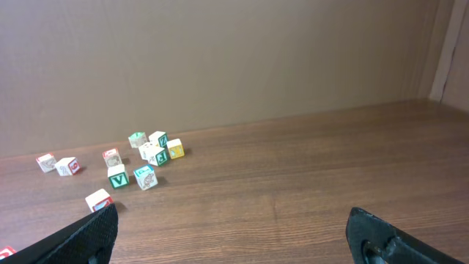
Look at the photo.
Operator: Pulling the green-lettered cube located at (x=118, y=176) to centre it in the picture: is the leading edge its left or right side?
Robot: right
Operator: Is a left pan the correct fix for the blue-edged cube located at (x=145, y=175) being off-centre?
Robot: yes
